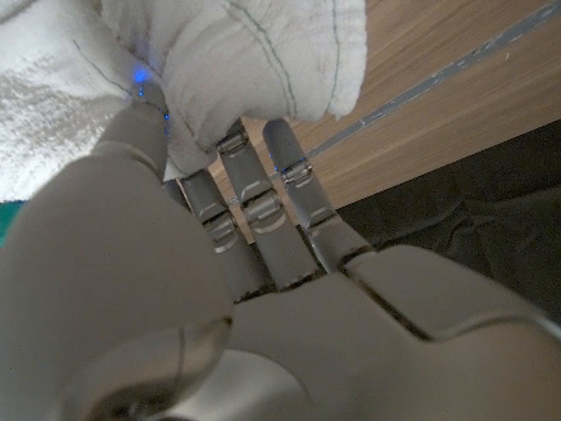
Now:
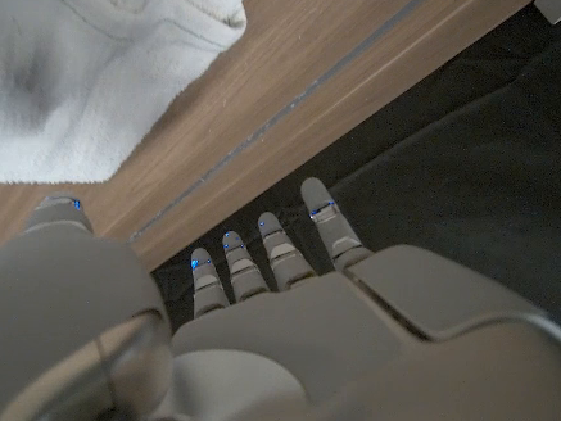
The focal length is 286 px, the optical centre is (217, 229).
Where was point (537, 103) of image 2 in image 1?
out of view
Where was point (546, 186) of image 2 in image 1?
out of view
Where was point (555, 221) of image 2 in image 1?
out of view
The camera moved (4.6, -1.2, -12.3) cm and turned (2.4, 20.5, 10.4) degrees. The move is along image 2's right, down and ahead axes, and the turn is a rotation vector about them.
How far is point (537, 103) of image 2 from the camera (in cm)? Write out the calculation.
In image 1: out of view, so can't triangulate
Depth by eye ≈ 40.1 cm
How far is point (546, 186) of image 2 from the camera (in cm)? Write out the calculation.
In image 1: out of view, so can't triangulate
Depth by eye ≈ 40.8 cm
